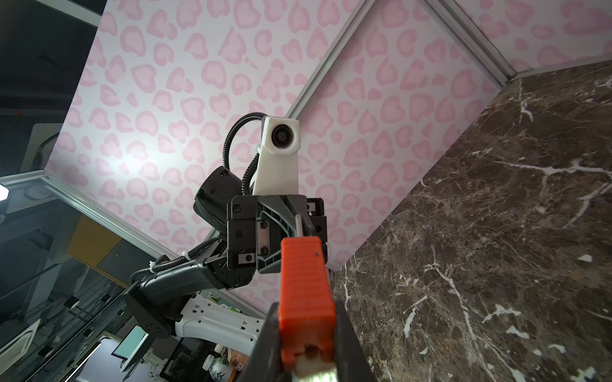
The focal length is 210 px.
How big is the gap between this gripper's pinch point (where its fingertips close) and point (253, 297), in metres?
0.80

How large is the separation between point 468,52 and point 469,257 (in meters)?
0.51

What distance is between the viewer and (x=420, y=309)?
37.8 centimetres

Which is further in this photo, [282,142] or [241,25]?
[241,25]

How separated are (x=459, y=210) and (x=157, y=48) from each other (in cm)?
84.0

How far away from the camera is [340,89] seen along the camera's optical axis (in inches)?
23.91

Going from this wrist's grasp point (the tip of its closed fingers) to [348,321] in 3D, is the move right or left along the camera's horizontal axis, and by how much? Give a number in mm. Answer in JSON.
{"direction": "right", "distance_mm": 17}

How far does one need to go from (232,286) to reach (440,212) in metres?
0.44

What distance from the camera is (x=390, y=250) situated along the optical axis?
0.53 metres

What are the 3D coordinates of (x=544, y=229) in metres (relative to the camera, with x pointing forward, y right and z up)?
(0.294, 0.330, -0.048)

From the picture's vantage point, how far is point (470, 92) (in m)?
0.60

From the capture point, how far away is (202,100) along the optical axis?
62.7 cm

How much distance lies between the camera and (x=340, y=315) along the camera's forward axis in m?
0.08

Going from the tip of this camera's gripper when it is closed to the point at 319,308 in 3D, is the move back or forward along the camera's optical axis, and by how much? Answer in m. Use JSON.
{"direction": "back", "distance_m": 0.018}

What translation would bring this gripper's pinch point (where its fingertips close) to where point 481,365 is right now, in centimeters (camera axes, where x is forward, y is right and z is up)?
(17.3, 22.3, -15.3)

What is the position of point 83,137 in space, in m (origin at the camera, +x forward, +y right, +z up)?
(0.662, -0.685, 0.158)

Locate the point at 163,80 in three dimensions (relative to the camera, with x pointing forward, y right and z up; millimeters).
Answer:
(614, -404, 299)

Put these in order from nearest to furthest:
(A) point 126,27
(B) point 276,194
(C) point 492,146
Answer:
(B) point 276,194
(C) point 492,146
(A) point 126,27

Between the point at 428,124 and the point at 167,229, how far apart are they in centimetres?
89.7

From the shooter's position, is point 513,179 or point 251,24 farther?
point 251,24

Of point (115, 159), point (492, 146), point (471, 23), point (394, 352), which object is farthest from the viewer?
point (115, 159)

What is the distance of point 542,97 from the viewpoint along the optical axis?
0.42 meters

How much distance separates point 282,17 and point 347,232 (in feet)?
2.03

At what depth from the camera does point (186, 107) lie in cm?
63.2

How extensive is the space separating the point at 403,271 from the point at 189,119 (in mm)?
691

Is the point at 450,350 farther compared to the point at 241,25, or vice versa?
the point at 241,25

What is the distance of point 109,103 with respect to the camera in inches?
24.97
